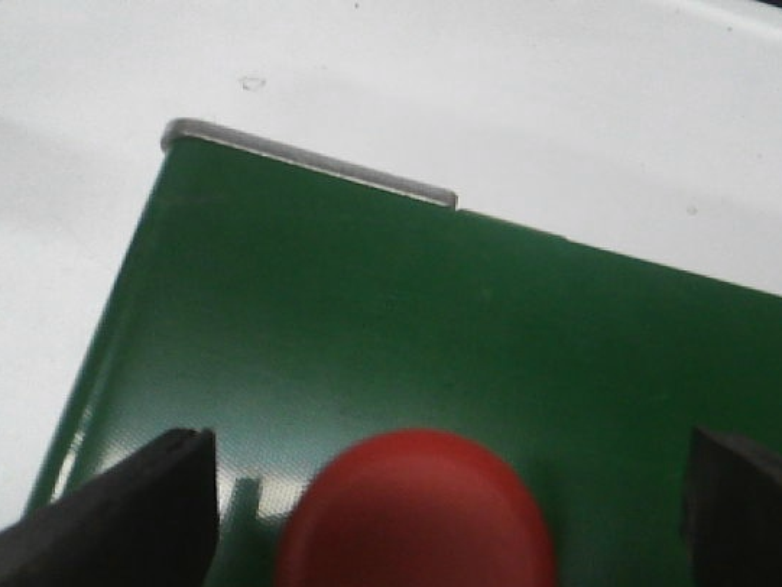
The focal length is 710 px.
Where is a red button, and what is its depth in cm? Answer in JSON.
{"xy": [415, 567], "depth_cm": 11.3}
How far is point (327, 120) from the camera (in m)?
0.276
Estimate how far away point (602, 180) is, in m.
0.288
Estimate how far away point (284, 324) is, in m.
0.176
